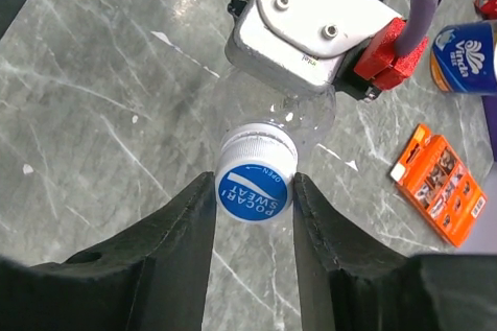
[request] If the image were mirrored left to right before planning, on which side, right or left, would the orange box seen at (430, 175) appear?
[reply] left
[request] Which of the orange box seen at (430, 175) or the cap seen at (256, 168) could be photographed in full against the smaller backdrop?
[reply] the cap
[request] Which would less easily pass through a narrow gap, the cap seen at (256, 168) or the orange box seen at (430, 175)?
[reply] the orange box
